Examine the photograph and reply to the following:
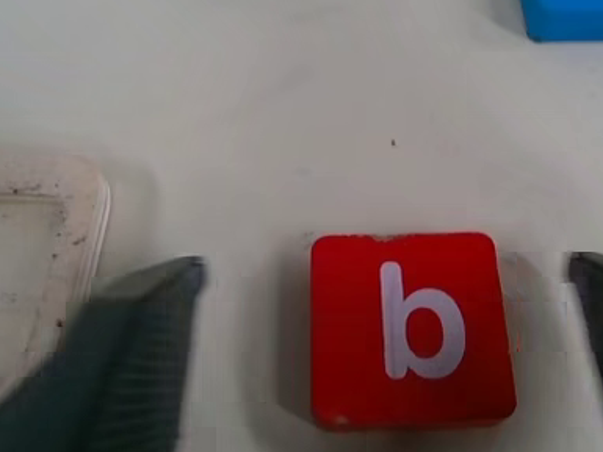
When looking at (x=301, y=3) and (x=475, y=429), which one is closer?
(x=475, y=429)

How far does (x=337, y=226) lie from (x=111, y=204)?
4.3 cm

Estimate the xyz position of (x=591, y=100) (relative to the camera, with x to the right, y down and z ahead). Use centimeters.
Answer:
(6.2, -2.7, 12.8)

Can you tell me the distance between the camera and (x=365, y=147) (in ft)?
0.410

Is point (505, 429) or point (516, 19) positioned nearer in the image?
point (505, 429)

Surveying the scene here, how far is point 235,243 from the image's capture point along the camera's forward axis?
0.117 metres

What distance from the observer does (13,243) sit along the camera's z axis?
11.5 centimetres

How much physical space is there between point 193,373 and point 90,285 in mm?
24

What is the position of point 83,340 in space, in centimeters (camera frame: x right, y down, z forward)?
(-2.4, 1.3, 7.1)

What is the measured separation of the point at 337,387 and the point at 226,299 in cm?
2.9

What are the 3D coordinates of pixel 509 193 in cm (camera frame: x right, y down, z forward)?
(4.1, -0.6, 11.9)

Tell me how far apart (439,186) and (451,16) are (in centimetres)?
4.5

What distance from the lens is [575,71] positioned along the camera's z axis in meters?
0.131

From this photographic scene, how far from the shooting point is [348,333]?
9.7cm

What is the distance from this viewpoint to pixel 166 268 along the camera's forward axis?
9.7cm

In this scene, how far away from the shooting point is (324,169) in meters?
0.123

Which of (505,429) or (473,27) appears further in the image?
(473,27)

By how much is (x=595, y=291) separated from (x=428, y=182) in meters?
0.043

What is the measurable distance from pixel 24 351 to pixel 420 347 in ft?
0.214

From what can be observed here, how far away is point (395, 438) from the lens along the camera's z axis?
101mm

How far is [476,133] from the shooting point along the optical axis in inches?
4.93
